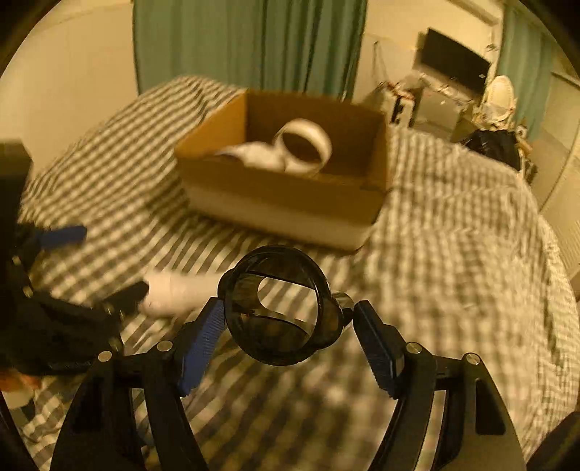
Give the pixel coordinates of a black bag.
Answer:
(496, 145)

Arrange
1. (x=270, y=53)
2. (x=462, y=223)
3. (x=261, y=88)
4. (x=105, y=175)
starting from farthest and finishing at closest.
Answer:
(x=261, y=88), (x=270, y=53), (x=462, y=223), (x=105, y=175)

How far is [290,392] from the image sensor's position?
0.121 m

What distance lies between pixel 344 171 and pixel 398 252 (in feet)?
0.553

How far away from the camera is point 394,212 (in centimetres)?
28.9

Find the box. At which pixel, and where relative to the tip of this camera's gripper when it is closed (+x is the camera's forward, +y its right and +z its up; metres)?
[282, 195], offset (0.073, -0.008, 0.079)

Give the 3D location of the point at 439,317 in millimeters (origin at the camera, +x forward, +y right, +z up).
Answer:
(146, 123, -61)

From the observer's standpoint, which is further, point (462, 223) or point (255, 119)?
point (255, 119)

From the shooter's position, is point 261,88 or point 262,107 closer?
point 262,107

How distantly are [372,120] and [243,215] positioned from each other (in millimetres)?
233

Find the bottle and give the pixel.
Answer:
(178,294)

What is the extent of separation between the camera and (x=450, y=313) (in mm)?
145

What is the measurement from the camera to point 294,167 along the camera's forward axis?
1.049ft

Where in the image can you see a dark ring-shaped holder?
(278,304)

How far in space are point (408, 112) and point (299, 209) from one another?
6.033 feet

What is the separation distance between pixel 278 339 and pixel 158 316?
14.0cm

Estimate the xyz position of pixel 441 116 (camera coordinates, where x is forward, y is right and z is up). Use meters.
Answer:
(1.346, 1.291, 1.077)

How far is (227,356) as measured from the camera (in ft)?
0.501

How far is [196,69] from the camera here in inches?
35.81

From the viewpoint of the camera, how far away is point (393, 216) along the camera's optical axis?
0.284 meters

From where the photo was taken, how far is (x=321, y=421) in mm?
98
